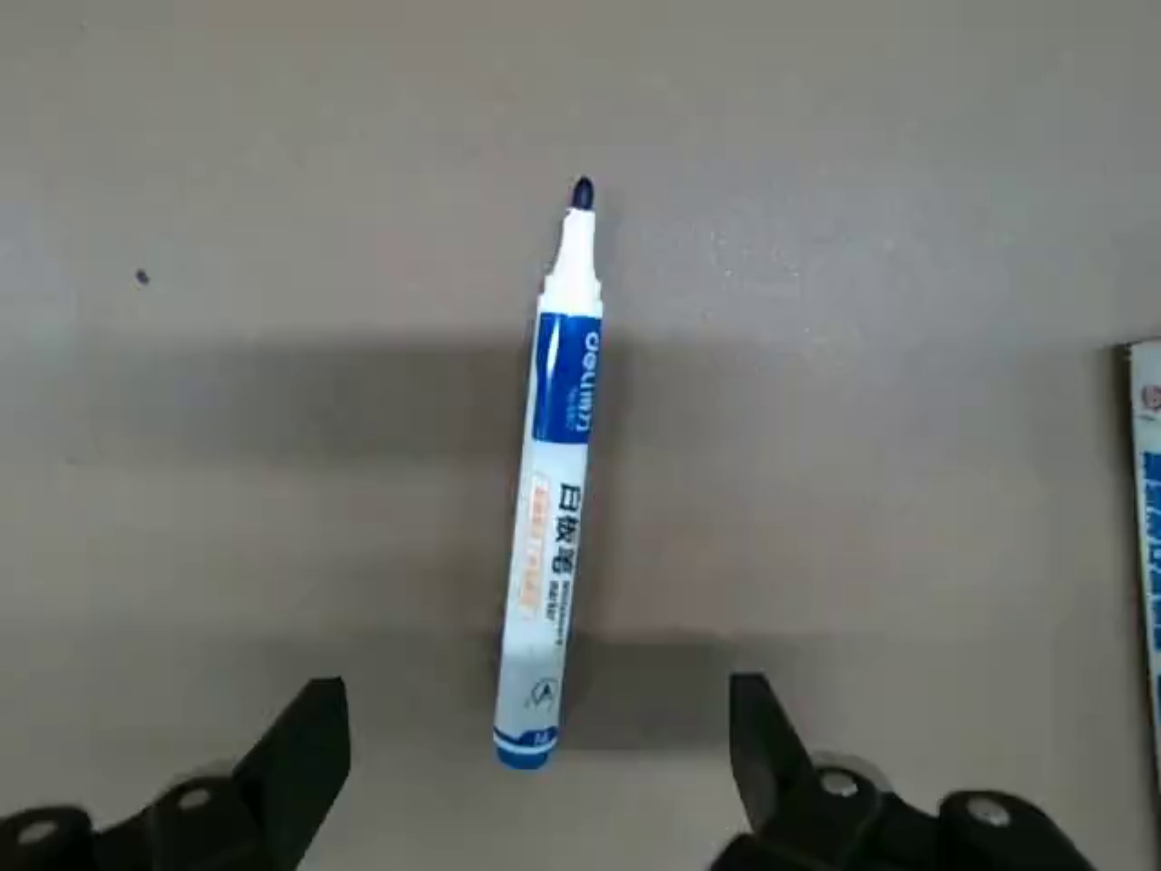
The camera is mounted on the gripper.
> Can u tell how long the marker seen at x=554, y=492 is
Answer in a sentence.
The longest side of the marker seen at x=554, y=492 is approximately 13.7 centimeters.
> Planning a pinch grasp on the marker seen at x=554, y=492: how wide is it? Answer in a sentence.
The marker seen at x=554, y=492 is approximately 1.5 centimeters in width.
> Estimate depth: the marker seen at x=554, y=492. Answer in a sentence.
Looking through the camera, the marker seen at x=554, y=492 is about 15.8 centimeters away.
